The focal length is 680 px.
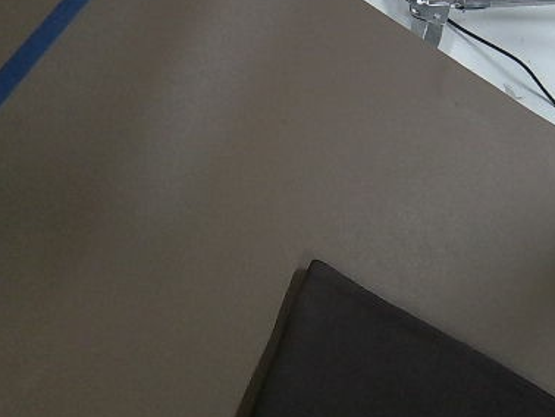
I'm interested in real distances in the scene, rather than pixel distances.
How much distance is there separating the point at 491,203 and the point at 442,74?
91 millimetres

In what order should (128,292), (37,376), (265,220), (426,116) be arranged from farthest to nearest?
(426,116) > (265,220) > (128,292) > (37,376)

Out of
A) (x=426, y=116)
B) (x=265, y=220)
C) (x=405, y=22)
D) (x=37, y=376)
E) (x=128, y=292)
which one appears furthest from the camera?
(x=405, y=22)

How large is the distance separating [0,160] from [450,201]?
236 millimetres

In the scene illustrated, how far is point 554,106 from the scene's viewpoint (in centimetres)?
62.7

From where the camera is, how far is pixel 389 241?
36.6cm

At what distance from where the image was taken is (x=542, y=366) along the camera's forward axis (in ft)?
1.222

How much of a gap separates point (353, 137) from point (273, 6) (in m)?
0.091

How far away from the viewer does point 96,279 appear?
0.302 m

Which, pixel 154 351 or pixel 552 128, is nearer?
pixel 154 351

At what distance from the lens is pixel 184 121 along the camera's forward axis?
1.141ft

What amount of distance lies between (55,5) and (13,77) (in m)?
0.047

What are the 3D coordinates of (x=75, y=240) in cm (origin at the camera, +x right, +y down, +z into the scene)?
(-8.6, 1.3, 30.6)

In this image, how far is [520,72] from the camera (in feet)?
2.057

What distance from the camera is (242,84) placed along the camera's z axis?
370 mm

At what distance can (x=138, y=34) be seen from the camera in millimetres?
358

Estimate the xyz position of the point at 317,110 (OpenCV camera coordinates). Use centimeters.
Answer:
(2.3, -5.5, 38.2)

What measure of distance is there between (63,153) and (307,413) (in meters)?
0.161

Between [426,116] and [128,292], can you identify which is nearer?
[128,292]

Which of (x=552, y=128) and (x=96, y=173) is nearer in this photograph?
(x=96, y=173)

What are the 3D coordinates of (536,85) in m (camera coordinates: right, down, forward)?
(0.247, -0.117, 0.628)

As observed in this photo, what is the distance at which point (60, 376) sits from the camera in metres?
0.283

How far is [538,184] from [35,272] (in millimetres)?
299
